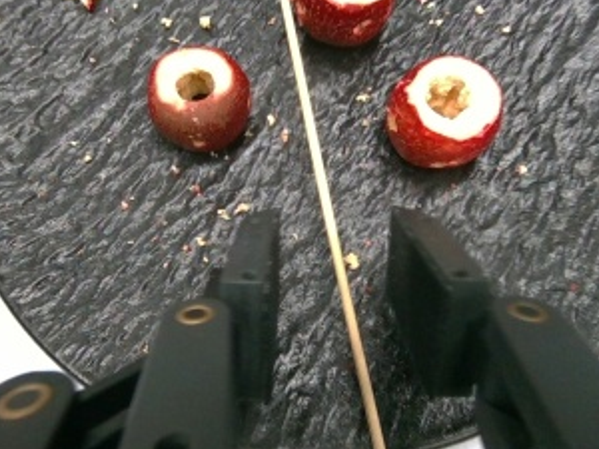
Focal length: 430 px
Distance of pixel x=498, y=94 from the lens? Answer: 116 mm
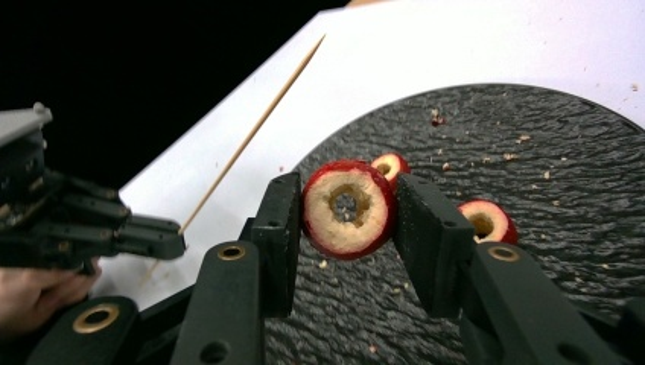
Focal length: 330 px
Distance of pixel x=581, y=256 from the lens? Answer: 127 mm
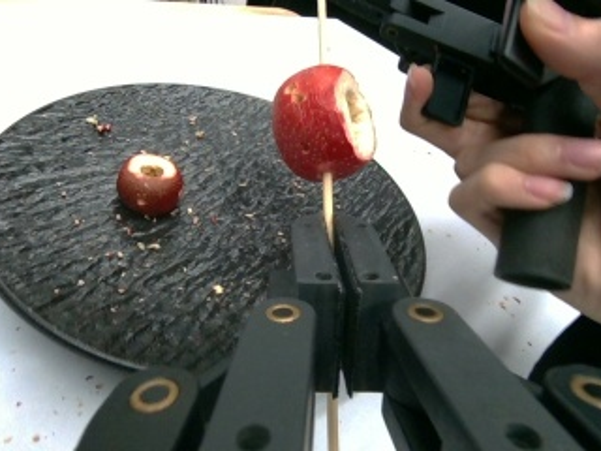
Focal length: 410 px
Distance of pixel x=104, y=250 from the lens? Answer: 161 mm
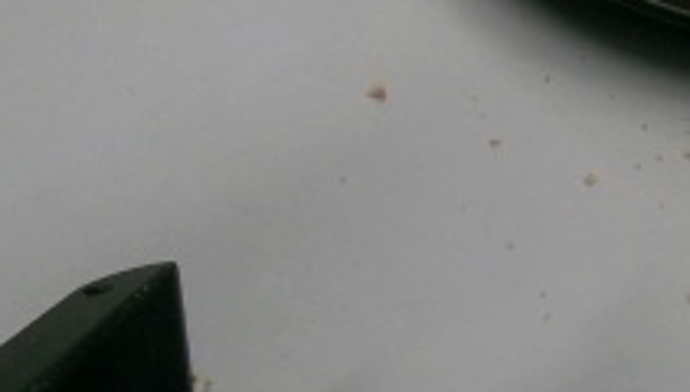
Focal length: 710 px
Distance of pixel x=511, y=161 from the lens? Answer: 163 mm
